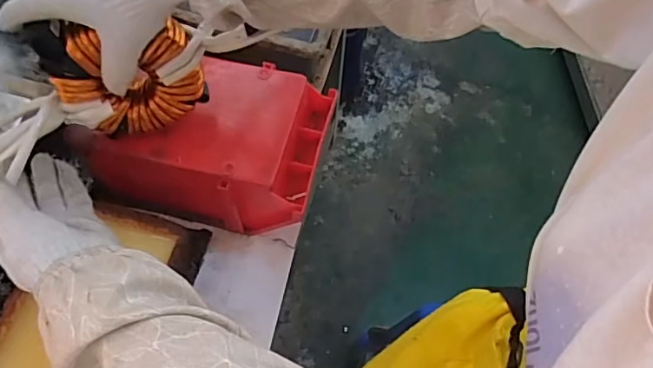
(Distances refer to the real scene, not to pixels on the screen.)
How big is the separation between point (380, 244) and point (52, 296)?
1158mm

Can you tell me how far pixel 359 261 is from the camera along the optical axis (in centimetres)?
142.4

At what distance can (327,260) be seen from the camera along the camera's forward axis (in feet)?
4.647

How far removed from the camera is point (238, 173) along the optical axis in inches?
19.31

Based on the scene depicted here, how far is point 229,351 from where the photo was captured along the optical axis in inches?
12.71

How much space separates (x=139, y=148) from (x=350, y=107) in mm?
1215

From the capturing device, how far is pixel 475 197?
1.519 meters

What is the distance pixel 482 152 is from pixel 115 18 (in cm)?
136.0

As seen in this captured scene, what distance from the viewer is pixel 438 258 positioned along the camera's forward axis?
1.436m

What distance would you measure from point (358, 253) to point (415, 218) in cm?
19.7

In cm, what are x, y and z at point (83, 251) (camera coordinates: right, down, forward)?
(-17.2, 4.8, 37.6)

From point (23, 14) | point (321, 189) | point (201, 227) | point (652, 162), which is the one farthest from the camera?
point (321, 189)

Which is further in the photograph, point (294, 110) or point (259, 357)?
point (294, 110)

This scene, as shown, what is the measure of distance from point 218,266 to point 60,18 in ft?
0.924

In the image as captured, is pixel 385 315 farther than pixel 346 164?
No

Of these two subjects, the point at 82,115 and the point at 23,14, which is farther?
the point at 82,115

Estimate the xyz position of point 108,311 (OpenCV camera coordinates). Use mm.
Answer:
(-138, 80, 334)

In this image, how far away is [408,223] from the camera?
1.488m

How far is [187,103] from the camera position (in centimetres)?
48.1

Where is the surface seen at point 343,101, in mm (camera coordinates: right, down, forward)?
(54, -264, 1686)

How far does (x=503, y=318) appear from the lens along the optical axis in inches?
20.04

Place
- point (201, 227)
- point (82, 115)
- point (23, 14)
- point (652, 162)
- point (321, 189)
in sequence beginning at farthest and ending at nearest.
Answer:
point (321, 189), point (201, 227), point (82, 115), point (23, 14), point (652, 162)

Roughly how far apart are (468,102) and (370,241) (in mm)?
581
